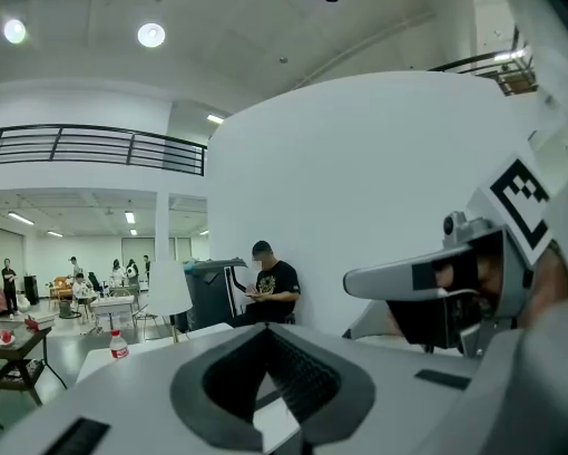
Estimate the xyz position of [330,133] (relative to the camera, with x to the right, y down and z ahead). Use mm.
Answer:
(426, -847, 1426)

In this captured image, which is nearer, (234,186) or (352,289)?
(352,289)

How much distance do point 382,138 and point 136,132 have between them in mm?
4028

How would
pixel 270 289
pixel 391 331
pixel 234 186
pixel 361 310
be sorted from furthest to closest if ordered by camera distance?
pixel 234 186
pixel 270 289
pixel 361 310
pixel 391 331

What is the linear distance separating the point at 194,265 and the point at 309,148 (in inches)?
62.38

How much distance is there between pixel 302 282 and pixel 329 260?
352 mm

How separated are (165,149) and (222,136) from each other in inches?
51.29

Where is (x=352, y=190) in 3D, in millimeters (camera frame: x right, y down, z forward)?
(539, -296, 1295)

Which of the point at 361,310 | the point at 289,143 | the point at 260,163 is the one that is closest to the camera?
the point at 361,310

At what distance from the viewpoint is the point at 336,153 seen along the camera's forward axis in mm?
1387

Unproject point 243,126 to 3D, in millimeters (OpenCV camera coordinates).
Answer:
(-594, -1579, 2382)

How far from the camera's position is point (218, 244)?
2671 millimetres

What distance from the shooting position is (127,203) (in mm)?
2984

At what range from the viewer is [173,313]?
426mm

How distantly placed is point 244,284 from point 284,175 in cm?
125.8

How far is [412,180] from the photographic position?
3.319 feet

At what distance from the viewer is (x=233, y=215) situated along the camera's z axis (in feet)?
7.899

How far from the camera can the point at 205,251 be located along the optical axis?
722.6cm

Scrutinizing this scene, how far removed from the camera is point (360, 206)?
1.249 m

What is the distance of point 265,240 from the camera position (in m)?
1.906

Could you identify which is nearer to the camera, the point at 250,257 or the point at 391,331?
the point at 391,331

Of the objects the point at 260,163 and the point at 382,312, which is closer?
the point at 382,312

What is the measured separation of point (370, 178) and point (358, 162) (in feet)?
0.567
